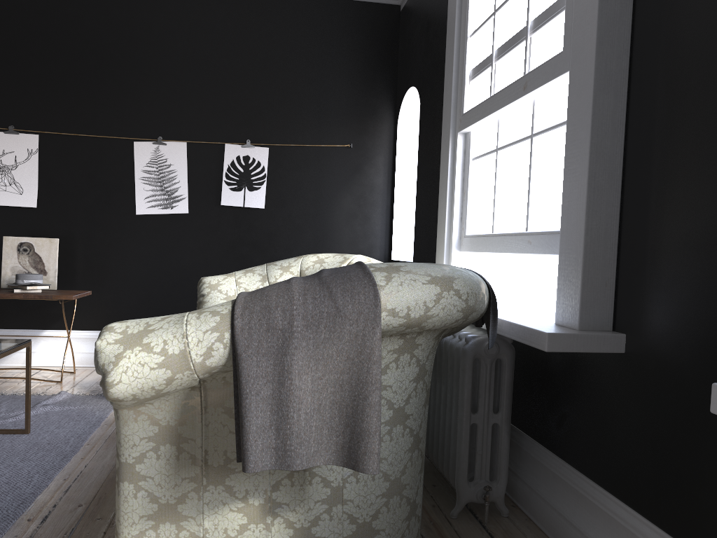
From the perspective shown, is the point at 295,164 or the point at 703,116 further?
the point at 295,164

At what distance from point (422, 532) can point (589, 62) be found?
1.95 m

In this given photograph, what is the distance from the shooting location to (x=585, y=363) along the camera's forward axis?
244cm

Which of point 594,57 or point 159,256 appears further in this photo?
point 159,256

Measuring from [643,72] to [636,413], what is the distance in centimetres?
117

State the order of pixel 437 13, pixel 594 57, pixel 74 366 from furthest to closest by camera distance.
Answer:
pixel 74 366 > pixel 437 13 > pixel 594 57

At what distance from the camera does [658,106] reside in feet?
6.71

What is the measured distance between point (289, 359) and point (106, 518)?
1540 mm

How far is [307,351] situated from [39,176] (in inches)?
191

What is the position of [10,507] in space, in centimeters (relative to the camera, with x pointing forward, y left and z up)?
(266, 149, -97)

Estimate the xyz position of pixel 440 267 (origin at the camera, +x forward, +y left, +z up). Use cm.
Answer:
(189, -25, 4)

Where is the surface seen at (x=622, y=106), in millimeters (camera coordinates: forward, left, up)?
(2210, -938, 621)

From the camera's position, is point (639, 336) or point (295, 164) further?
point (295, 164)

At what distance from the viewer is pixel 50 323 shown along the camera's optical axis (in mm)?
5610

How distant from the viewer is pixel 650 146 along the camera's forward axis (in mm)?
2079

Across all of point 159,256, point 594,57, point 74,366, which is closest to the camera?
point 594,57

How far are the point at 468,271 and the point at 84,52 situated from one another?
194 inches

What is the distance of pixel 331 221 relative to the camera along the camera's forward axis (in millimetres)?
5970

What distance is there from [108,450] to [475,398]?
6.76 feet

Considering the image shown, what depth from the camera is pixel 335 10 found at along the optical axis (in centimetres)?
586

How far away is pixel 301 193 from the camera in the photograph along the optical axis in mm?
5909

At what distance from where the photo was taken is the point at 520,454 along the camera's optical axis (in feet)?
9.67

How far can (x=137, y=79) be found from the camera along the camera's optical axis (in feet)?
18.4
